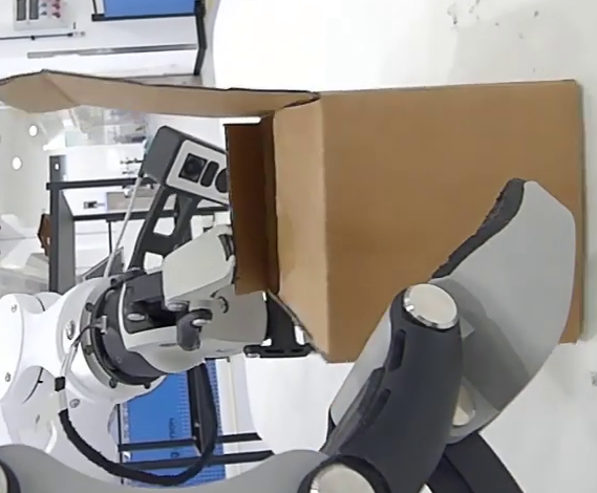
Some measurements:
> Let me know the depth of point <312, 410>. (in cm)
about 47.5 centimeters
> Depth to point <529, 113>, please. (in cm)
about 16.0 centimeters
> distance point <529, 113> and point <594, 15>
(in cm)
about 3.5 centimeters
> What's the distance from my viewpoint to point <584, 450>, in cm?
about 19.1 centimeters
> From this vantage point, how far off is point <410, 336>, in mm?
about 85 millimeters
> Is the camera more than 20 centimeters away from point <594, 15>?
nope
